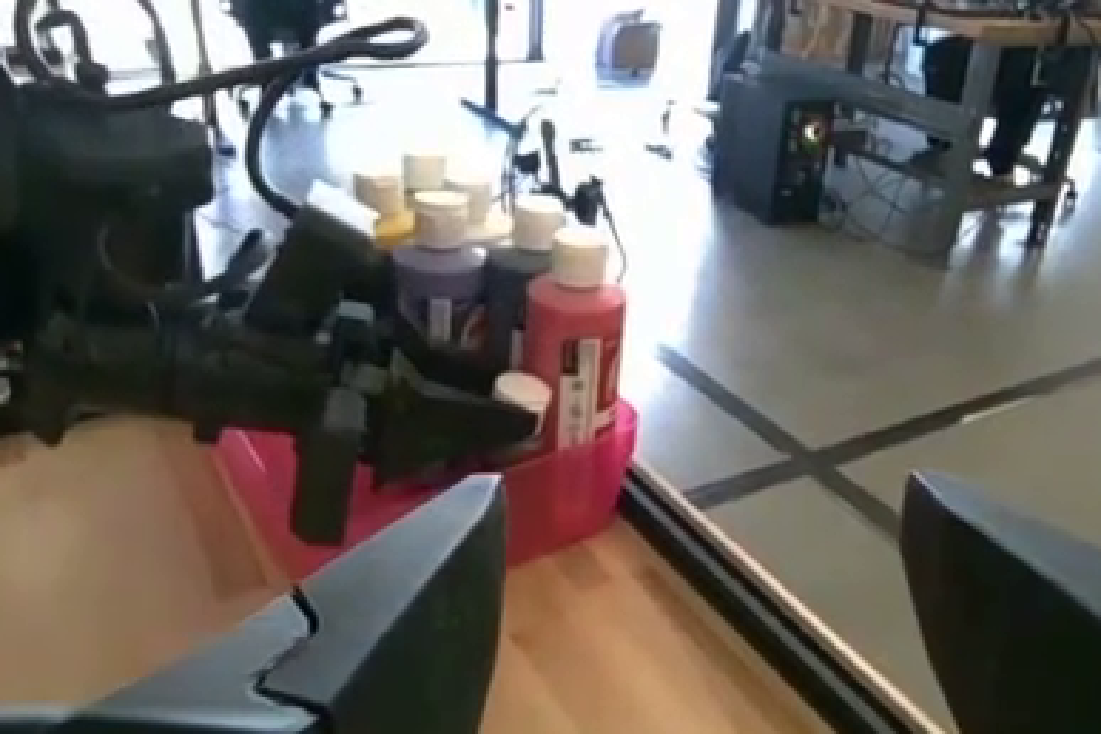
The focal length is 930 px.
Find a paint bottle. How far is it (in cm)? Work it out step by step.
Position in the image: (576, 302)
Edge pixels: (564, 449), (582, 225)
Apparent span = √((582 − 564)² + (449 − 225)²) = 225 px
Actual span ≈ 11.1 cm
Depth = focal length × actual span / apparent span = 930 × 11.1 / 225 = 45.9 cm
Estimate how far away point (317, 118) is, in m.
4.151
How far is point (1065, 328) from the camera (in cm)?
287.0
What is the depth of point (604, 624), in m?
0.444
